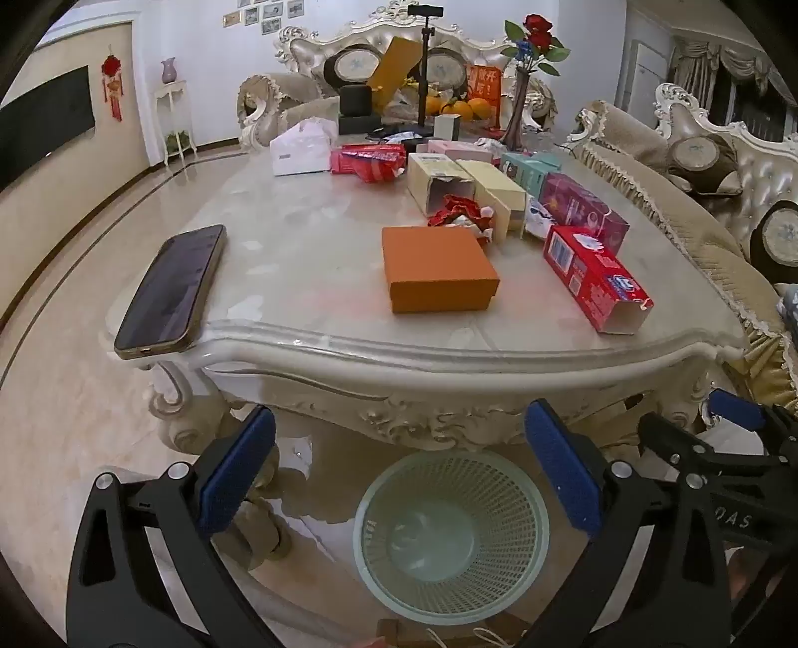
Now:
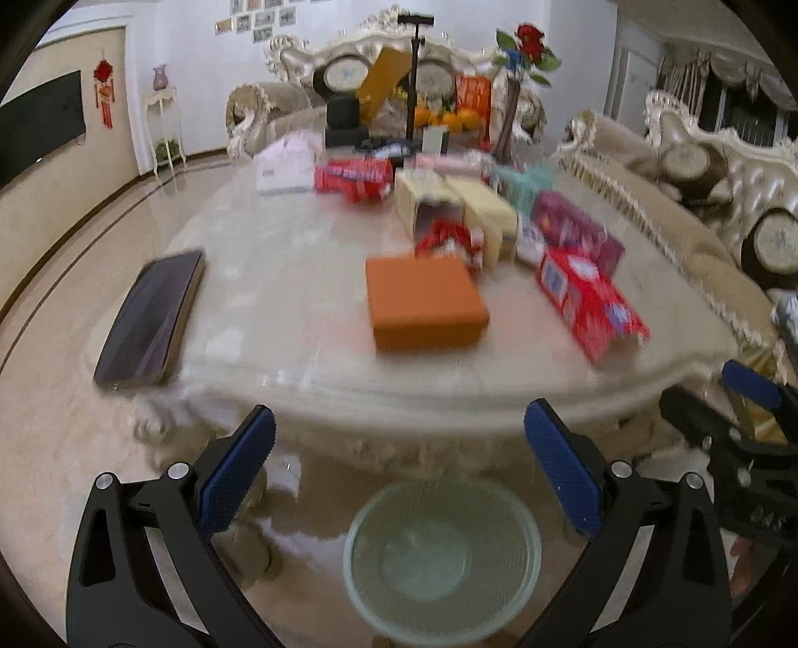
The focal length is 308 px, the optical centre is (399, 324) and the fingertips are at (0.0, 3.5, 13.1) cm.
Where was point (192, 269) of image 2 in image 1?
[214, 242]
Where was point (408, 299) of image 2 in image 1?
[422, 264]
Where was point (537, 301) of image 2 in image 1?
[544, 273]
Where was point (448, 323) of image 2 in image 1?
[460, 283]
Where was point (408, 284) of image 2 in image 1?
[422, 250]
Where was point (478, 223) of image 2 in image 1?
[488, 198]
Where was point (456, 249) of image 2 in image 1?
[467, 222]
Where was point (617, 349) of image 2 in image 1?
[622, 318]
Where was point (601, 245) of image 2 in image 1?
[605, 220]
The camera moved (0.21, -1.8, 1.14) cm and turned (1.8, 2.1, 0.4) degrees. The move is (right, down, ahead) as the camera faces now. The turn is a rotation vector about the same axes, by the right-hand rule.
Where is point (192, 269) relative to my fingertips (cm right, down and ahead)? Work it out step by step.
In image 1: (214, 242)
Lens distortion: too large to triangulate
Depth by eye ≈ 23.1 cm
Right of the camera ≈ -18.8 cm
Down from the camera ≈ -5.1 cm
Offset = (right, down, depth) - fingertips = (-18.8, -5.1, 23.1) - (0.0, 3.5, 13.1) = (-18.8, -8.6, 10.0) cm
Would the fingertips close on that exact spot? no
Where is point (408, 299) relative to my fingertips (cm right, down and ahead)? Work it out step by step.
In image 1: (422, 264)
Lens distortion: small
Corrected for the turn = (422, 264) rotated by (-1.8, -2.1, -0.4) degrees = (410, 274)
Parallax in y = 274 - 299 = -25 px
Pixels from centre = 274 - 324 = -50 px
Depth = (focal length × move down - pixels from centre × move ahead) / parallax = (308 × (-1.8) - (-50) × 1.14) / (-25) = (-554.4 - (-57)) / (-25) = -497.4 / (-25) = 19.9 cm
Right of the camera = (x - centre x) × depth / focal length = (408 - 399) × 19.9 / 308 = 0.6 cm
Down from the camera = (y - centre y) × depth / focal length = (299 - 324) × 19.9 / 308 = -1.6 cm
Offset = (right, down, depth) - fingertips = (0.6, -1.6, 19.9) - (0.0, 3.5, 13.1) = (0.6, -5.1, 6.8) cm
Would the fingertips close on that exact spot? no
